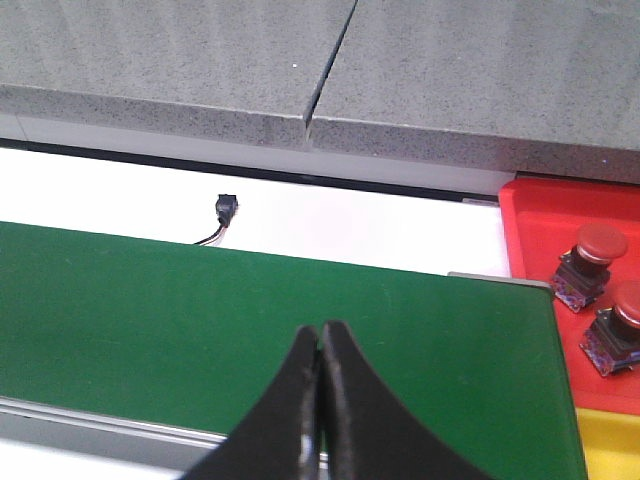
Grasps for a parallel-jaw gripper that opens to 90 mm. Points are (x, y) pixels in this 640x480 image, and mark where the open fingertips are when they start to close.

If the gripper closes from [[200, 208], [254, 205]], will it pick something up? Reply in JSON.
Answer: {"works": true}

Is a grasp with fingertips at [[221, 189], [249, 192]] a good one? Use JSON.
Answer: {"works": false, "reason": "misses"}

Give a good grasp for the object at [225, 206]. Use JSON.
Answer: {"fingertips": [[207, 213], [246, 214]]}

